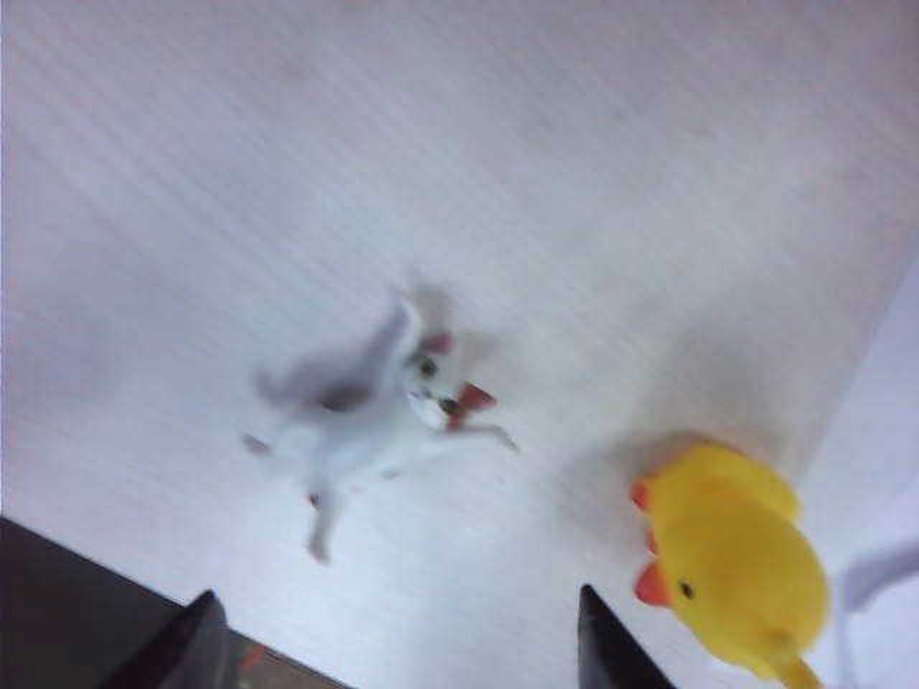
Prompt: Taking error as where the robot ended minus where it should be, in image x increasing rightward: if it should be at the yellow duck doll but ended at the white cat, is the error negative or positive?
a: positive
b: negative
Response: b

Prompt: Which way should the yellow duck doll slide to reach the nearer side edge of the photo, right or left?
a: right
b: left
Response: a

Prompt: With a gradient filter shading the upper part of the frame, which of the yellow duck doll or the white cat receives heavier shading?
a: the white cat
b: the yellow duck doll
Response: a

